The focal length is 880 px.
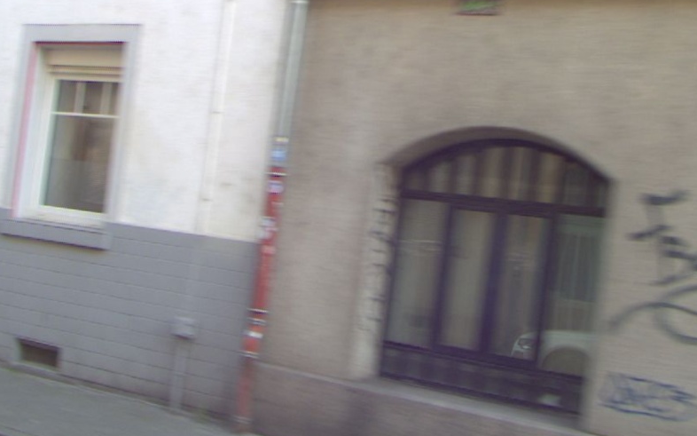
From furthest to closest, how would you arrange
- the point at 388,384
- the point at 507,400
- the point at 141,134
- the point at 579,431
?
the point at 141,134
the point at 388,384
the point at 507,400
the point at 579,431

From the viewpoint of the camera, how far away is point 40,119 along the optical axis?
833cm

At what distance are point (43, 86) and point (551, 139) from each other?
16.2 feet

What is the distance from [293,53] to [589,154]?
242 centimetres

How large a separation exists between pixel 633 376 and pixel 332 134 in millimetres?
2791

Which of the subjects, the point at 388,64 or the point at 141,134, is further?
the point at 141,134

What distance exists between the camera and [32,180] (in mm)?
8308

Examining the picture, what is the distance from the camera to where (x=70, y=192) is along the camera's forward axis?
2281cm

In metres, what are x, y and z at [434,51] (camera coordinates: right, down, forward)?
(0.63, -1.16, 6.45)

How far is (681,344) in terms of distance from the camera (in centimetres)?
553

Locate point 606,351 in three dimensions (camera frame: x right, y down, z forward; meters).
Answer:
(1.68, 0.83, 5.70)

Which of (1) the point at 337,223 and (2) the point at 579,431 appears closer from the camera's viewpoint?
(2) the point at 579,431

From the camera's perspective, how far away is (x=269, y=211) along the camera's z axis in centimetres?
680

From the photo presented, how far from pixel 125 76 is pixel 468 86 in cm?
313

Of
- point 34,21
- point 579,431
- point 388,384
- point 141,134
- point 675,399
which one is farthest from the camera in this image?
point 34,21

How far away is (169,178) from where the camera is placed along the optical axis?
740 centimetres

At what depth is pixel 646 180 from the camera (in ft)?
18.8

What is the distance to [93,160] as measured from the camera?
12.2 m

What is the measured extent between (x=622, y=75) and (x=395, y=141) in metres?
1.66

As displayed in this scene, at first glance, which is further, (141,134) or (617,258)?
(141,134)

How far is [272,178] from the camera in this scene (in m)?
6.82

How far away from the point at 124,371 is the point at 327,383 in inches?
77.0

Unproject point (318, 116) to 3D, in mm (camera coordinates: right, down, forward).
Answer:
(-235, -759, 6842)
